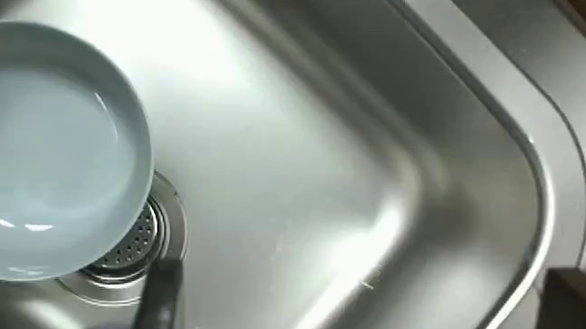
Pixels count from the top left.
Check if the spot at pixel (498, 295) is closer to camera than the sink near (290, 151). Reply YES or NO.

YES.

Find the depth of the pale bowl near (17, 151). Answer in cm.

50.0 cm.

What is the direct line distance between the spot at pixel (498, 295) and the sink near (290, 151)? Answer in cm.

19.7 cm.

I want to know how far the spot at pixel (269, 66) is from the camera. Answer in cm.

54.5 cm.

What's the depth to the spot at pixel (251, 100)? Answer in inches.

21.4 in.

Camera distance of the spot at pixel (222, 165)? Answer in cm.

54.5 cm.

